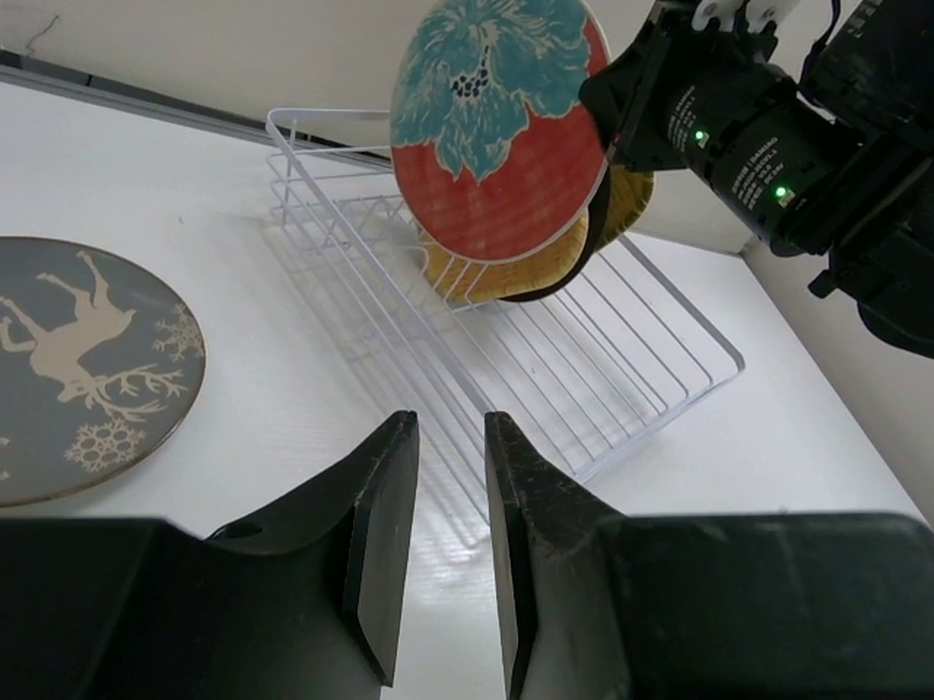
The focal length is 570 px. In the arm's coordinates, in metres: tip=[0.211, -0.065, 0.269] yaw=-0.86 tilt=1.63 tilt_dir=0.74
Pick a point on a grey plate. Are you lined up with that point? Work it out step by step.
Grey plate: pixel (72, 365)
Going straight down, the gripper lands at: (281, 674)
Gap right in the image ≈ -0.177 m
Gap up in the image ≈ 0.164 m
Image right, in the arm's axes = (cos(yaw), sin(yaw)) = (cos(-0.86), sin(-0.86)) = (0.652, -0.758)
Image up, in the arm's axes = (-sin(yaw), cos(yaw)) = (0.758, 0.652)
Move = gap right · image right + gap up · image up = -0.177 · (0.652, -0.758) + 0.164 · (0.758, 0.652) = (0.009, 0.241) m
Target = tip + move = (0.211, -0.065) + (0.009, 0.241) = (0.220, 0.176) m
Distance to move = √(0.009² + 0.241²) = 0.241 m
Lined up (within 0.02 m)? 0.241 ≥ 0.02, so no
